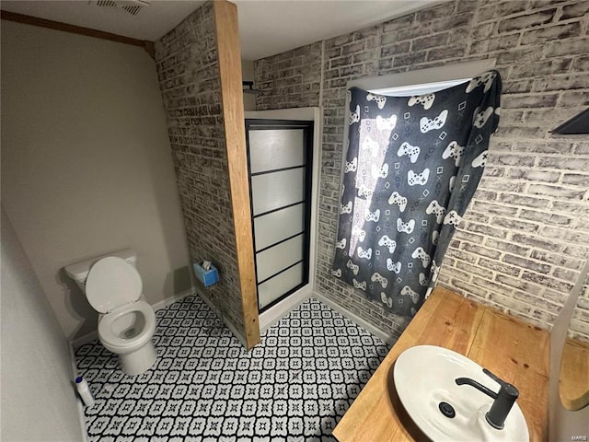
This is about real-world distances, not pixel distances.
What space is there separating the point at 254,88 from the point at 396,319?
265 cm

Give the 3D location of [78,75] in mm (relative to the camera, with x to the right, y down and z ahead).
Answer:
(-1536, -1038, 1642)

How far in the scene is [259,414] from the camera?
5.24 feet

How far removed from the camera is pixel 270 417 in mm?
1583

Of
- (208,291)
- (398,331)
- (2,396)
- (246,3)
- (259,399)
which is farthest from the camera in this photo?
(208,291)

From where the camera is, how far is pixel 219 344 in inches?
82.7

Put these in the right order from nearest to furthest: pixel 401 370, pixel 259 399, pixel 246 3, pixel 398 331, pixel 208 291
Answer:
pixel 401 370 → pixel 246 3 → pixel 259 399 → pixel 398 331 → pixel 208 291

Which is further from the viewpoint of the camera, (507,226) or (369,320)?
(369,320)

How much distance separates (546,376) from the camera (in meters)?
1.07

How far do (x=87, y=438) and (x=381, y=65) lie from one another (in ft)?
10.2

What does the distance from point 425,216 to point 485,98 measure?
712 millimetres

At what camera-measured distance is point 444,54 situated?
1.32 m

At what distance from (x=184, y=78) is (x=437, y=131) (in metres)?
1.70

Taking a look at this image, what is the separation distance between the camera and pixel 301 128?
202 cm

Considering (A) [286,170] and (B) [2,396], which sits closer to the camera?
(B) [2,396]

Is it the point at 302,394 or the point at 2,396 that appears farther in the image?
the point at 302,394

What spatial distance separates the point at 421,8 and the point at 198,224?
7.25 ft

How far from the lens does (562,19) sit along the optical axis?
99 cm

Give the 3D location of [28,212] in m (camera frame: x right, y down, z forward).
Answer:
(-1.90, -0.06, 1.64)

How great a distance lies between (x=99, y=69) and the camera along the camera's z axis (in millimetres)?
1708

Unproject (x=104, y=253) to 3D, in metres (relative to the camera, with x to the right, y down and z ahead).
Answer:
(-1.66, 0.28, 2.01)

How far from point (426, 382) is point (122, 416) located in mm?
1968

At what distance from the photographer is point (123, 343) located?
5.46ft
